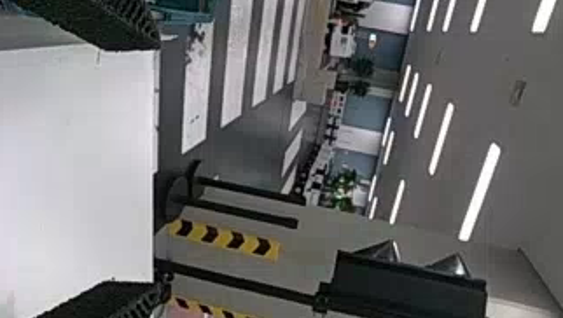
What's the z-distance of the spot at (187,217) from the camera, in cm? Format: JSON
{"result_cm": 281.1}
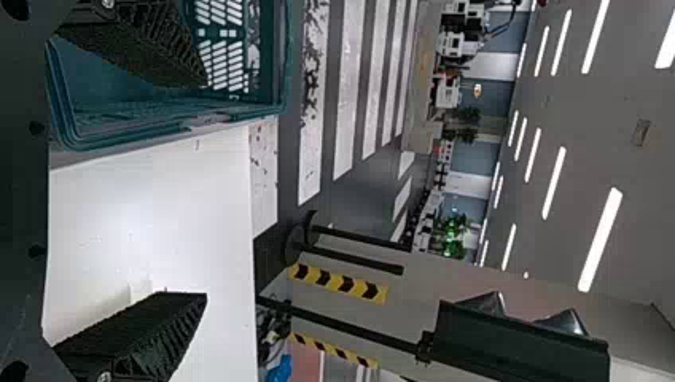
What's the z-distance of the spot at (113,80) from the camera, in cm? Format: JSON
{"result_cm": 40.1}
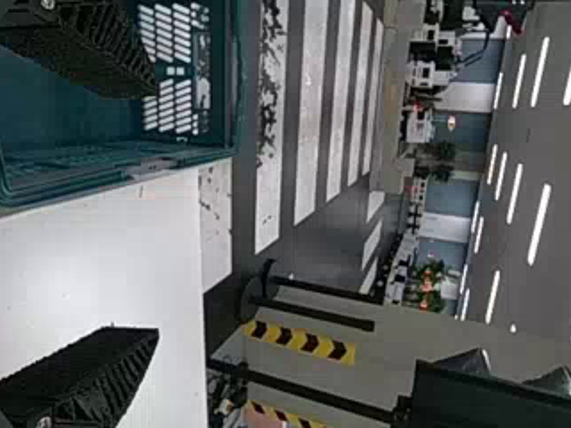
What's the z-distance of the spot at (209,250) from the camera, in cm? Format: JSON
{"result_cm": 218.3}
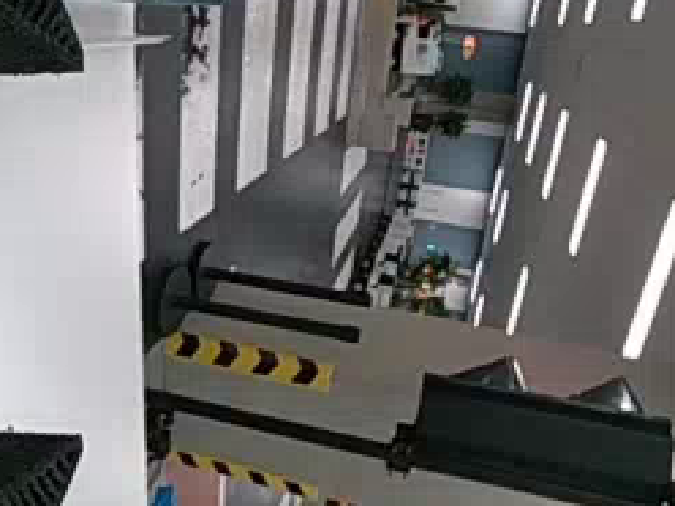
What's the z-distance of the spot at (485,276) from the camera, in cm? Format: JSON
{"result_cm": 1297.7}
